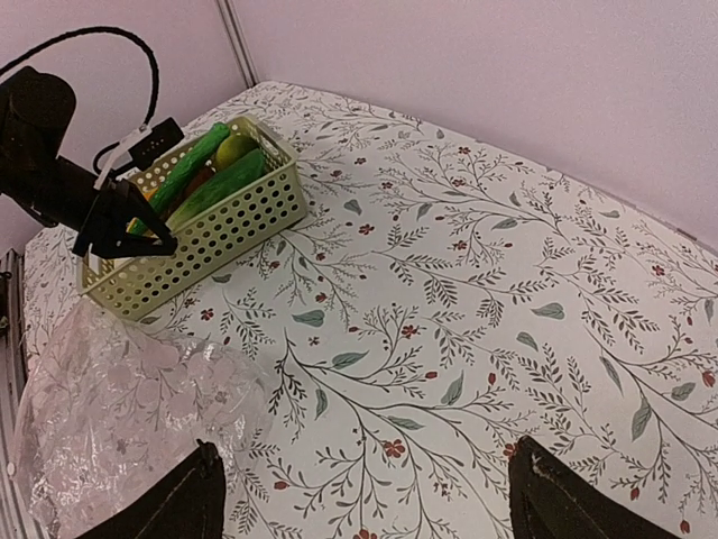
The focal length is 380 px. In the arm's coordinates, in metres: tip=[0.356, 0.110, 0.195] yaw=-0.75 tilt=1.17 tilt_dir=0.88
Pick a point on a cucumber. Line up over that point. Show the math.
Cucumber: at (248, 168)
Where the gripper would land: (408, 514)
Error right in the image ≈ -0.150 m
Error up in the image ≈ 0.351 m
Image right, in the arm's axes = (cos(yaw), sin(yaw)) = (cos(-0.75), sin(-0.75)) = (0.732, -0.682)
Image up, in the arm's axes = (-sin(yaw), cos(yaw)) = (0.682, 0.732)
Move = error right × image right + error up × image up = -0.150 × (0.732, -0.682) + 0.351 × (0.682, 0.732) = (0.130, 0.359) m
New position = tip + move = (0.356, 0.110) + (0.130, 0.359) = (0.486, 0.469) m
Length of the move = √(0.130² + 0.359²) = 0.382 m
Lined up to begin with (within 0.02 m)? 0.382 ≥ 0.02, so no
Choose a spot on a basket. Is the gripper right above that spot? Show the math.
Basket: at (130, 289)
Where the gripper would land: (408, 514)
Error right in the image ≈ -0.282 m
Error up in the image ≈ 0.212 m
Image right, in the arm's axes = (cos(yaw), sin(yaw)) = (cos(-0.75), sin(-0.75)) = (0.732, -0.682)
Image up, in the arm's axes = (-sin(yaw), cos(yaw)) = (0.682, 0.732)
Move = error right × image right + error up × image up = -0.282 × (0.732, -0.682) + 0.212 × (0.682, 0.732) = (-0.062, 0.348) m
New position = tip + move = (0.356, 0.110) + (-0.062, 0.348) = (0.294, 0.458) m
Length of the move = √((-0.062)² + 0.348²) = 0.353 m
Lined up (within 0.02 m)? 0.353 ≥ 0.02, so no
